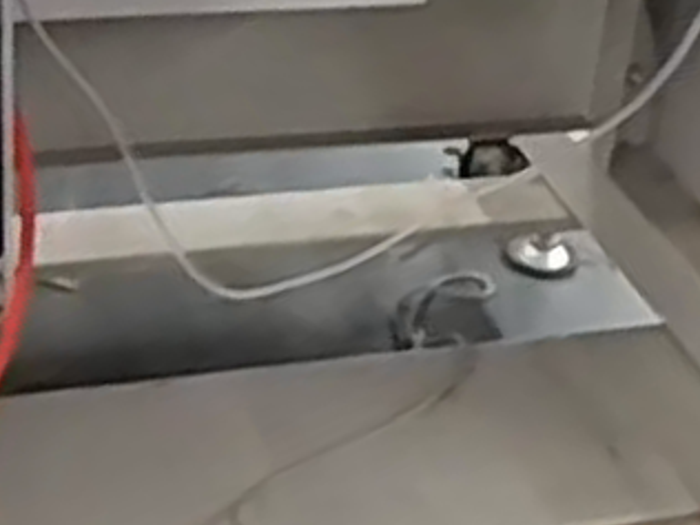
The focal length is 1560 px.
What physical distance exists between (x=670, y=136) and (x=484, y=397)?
307 millimetres

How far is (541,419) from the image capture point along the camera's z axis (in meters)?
1.08

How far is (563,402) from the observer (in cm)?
110.0

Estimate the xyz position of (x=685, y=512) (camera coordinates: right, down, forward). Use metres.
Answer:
(0.213, 0.158, 1.007)

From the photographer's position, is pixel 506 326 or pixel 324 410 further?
pixel 506 326

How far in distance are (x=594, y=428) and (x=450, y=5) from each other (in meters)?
0.35

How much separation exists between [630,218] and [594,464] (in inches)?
9.66

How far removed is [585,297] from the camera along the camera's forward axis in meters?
1.37

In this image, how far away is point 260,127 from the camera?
120.3 cm

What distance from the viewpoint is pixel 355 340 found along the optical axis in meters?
1.29

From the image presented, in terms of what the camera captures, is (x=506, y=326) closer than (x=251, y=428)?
No

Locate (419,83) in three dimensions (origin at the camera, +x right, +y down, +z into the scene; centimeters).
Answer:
(5.6, -14.3, 123.9)

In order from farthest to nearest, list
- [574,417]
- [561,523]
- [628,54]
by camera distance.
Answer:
[628,54] → [574,417] → [561,523]

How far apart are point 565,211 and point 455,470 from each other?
15.00 inches

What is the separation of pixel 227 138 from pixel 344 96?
10.4cm

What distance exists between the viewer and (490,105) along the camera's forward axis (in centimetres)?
125.9

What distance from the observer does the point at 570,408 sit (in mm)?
1093

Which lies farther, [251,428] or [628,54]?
[628,54]

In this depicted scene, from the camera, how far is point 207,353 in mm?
1304

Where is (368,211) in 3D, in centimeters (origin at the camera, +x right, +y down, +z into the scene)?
(1.5, -4.2, 127.9)

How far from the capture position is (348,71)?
48.09 inches

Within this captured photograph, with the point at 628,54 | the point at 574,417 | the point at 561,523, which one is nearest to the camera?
the point at 561,523

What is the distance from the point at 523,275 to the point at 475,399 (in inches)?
13.95
